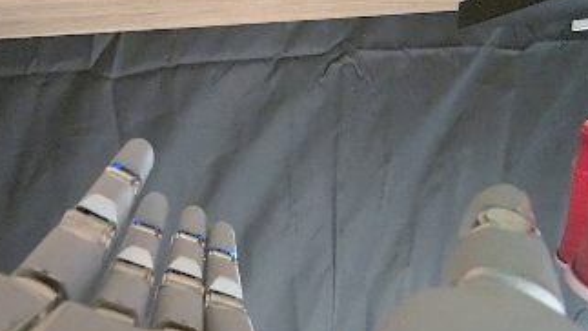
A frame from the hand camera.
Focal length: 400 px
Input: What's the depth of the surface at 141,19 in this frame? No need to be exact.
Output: about 0.55 meters
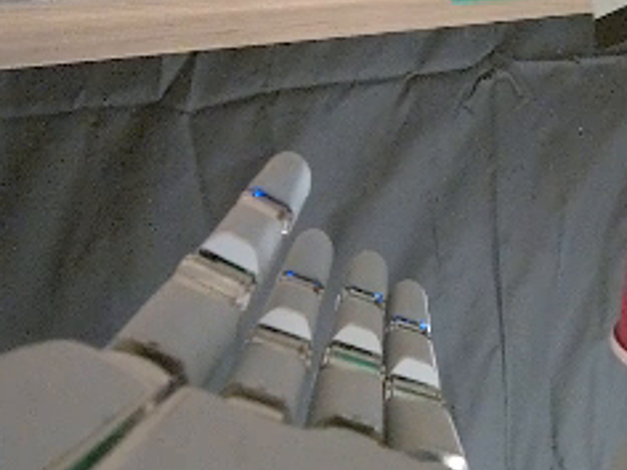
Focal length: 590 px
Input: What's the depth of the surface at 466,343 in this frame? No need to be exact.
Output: about 0.83 meters
